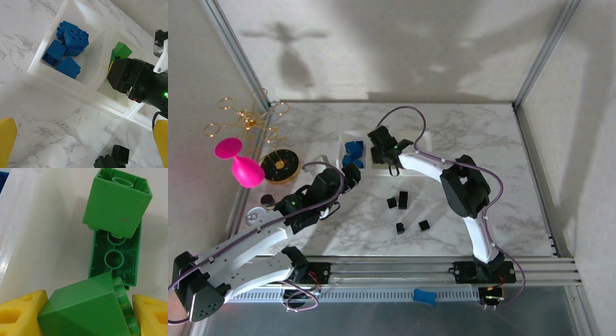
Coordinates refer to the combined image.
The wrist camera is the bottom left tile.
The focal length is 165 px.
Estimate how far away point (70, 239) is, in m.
0.162
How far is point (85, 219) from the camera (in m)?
0.100
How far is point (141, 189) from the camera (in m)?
0.103
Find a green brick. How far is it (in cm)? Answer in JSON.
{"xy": [81, 308], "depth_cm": 7.1}
